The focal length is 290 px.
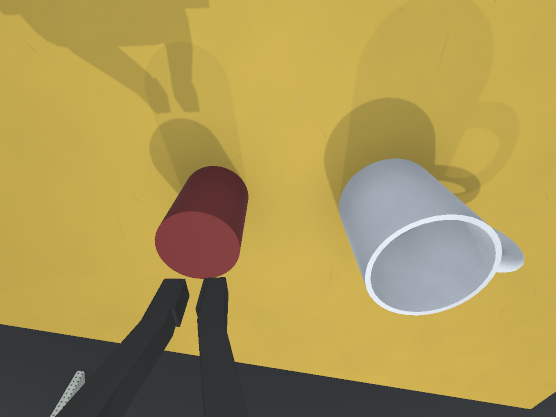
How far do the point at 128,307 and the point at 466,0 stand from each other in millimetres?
340

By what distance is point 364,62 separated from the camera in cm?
17.5

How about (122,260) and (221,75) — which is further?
(122,260)

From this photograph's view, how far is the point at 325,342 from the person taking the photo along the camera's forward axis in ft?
1.003

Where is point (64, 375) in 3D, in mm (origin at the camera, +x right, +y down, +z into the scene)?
(-1425, 1114, 1924)

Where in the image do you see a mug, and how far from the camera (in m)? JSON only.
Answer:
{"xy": [423, 252], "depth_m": 0.209}

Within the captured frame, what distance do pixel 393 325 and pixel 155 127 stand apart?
10.98 inches

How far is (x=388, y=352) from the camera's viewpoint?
31.5cm

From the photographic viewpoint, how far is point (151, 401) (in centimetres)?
209.7

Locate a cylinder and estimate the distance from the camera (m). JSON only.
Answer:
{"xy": [204, 224], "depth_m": 0.156}

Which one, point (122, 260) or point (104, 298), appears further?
point (104, 298)

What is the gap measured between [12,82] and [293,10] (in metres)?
0.173

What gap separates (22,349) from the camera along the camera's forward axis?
1.782 meters

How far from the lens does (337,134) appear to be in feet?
0.643

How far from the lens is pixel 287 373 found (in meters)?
1.935

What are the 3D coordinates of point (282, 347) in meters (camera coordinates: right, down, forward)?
(0.005, 0.148, 0.309)

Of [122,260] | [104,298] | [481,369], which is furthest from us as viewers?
[481,369]

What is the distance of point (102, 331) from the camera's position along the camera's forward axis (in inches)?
11.55
